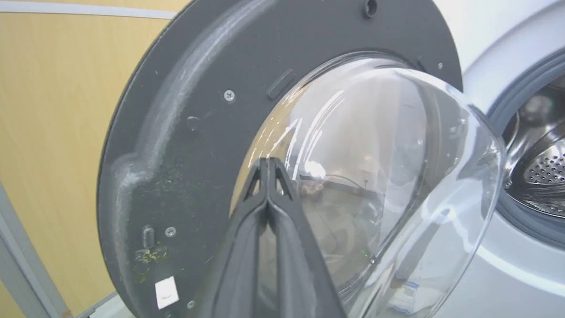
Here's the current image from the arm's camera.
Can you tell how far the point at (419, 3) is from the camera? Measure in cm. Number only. 22
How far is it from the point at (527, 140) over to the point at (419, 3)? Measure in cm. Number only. 33
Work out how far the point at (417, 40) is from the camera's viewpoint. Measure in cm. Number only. 23
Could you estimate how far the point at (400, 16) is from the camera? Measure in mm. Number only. 206
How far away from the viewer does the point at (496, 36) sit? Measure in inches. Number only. 13
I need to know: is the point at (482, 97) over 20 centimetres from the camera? yes
